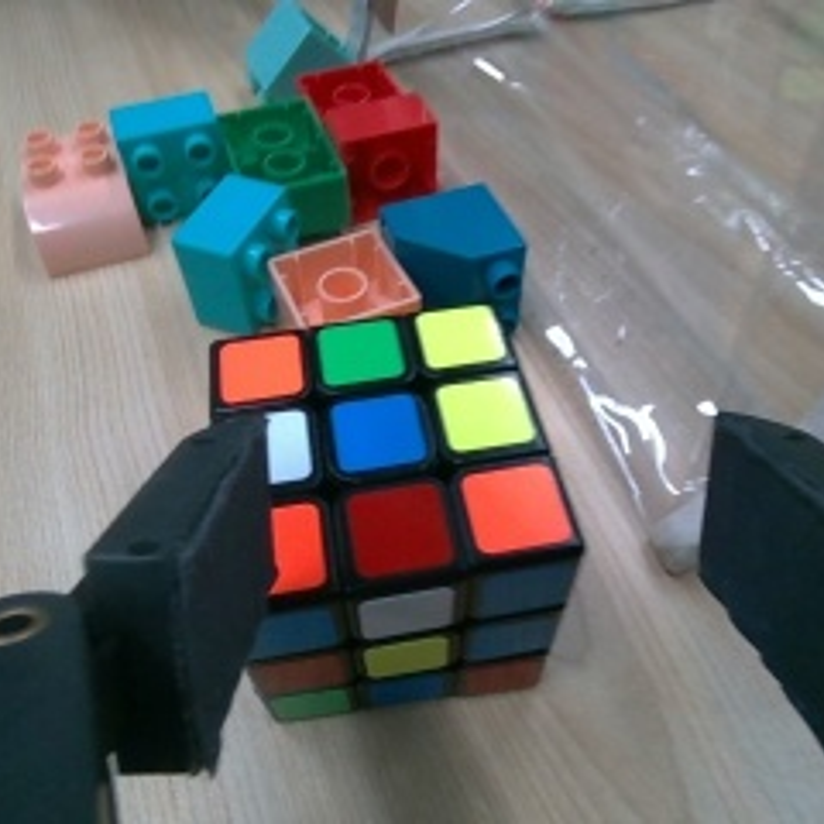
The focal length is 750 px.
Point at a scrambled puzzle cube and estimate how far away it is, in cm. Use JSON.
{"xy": [427, 540], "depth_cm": 11.7}
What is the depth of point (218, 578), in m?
0.07
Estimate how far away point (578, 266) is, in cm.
23.5
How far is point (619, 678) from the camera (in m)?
0.16
